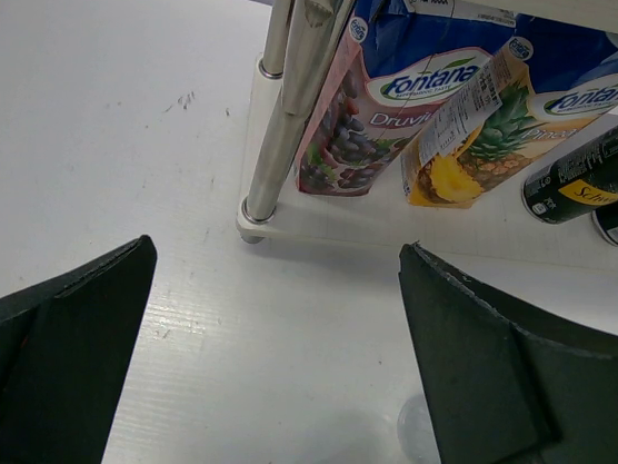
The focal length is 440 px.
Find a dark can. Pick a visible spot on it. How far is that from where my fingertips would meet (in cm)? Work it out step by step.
Where the fingertips would meet: at (275, 251), depth ~ 14.9 cm
Dark can: at (607, 169), depth ~ 35.6 cm
Ahead = object depth - fingertip depth = 35.6 - 14.9 = 20.7 cm
Right of the fingertips ~ 26.6 cm
Down from the fingertips ~ -4.3 cm
Total distance = sqrt(ahead**2 + right**2 + down**2) = sqrt(20.7**2 + 26.6**2 + (-4.3)**2) = 34.0 cm
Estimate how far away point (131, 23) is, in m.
0.525
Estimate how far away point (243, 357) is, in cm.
40.3
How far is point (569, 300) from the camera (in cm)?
48.7
